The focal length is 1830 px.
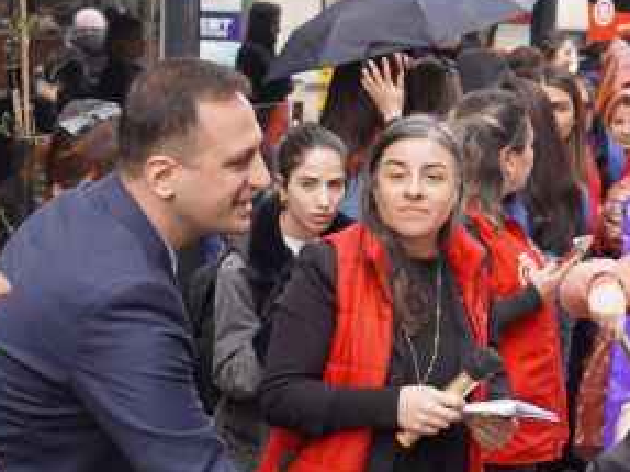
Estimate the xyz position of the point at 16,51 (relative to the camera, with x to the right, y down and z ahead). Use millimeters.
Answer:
(-1295, -798, 8027)

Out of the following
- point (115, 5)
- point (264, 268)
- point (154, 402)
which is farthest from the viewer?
point (115, 5)

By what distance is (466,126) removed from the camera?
6.64 metres

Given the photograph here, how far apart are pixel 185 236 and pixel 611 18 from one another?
9.43m

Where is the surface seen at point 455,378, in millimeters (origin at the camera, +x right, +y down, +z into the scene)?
(371, 377, 4816)

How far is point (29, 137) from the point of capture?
7075mm

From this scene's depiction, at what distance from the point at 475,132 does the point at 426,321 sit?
5.91 feet

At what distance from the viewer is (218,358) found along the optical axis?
219 inches

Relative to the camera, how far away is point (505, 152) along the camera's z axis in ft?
21.8

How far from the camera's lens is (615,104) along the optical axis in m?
10.7

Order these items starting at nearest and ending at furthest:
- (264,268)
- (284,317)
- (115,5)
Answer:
(284,317)
(264,268)
(115,5)

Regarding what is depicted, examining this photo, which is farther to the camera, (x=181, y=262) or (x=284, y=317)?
(x=181, y=262)

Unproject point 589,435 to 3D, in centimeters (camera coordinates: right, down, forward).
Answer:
(112, 82, 743)

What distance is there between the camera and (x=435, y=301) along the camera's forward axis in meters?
4.93

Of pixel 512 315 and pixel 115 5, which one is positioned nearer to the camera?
pixel 512 315

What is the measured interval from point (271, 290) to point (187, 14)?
2.61 metres

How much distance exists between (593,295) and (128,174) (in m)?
2.11

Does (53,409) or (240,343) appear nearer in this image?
(53,409)

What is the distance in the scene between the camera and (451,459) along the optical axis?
4.86m

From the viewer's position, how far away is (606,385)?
7.31 m

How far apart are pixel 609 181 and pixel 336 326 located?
17.8 ft

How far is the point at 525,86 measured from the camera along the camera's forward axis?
843cm

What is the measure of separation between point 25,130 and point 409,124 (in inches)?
97.1
